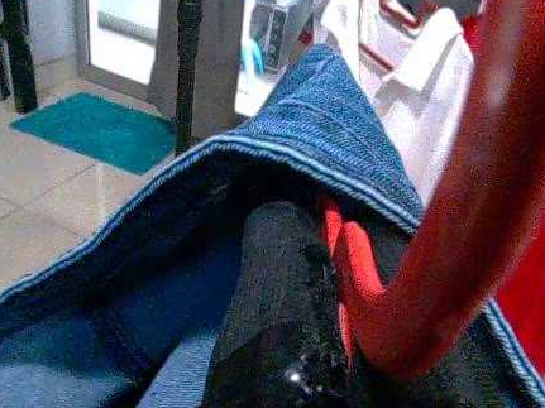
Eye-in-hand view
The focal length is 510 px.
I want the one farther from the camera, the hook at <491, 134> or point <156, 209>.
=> point <156, 209>
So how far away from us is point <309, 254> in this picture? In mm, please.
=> roughly 69 millimeters
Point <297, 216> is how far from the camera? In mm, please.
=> roughly 79 millimeters
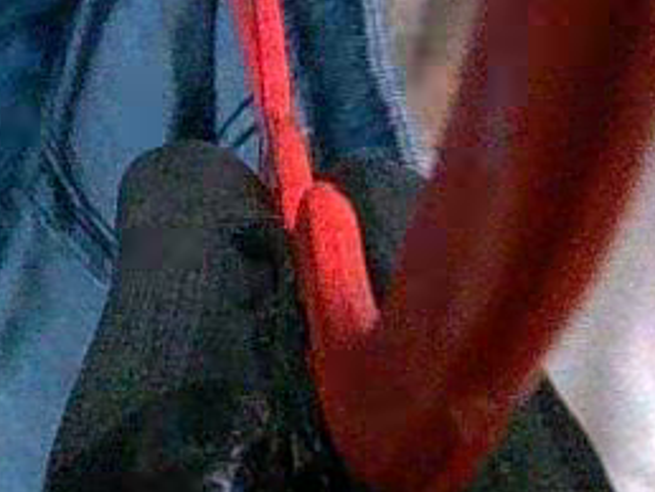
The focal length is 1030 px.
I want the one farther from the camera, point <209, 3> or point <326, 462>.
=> point <209, 3>
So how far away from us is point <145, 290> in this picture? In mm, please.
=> roughly 69 millimeters
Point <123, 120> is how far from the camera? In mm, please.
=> roughly 182 millimeters
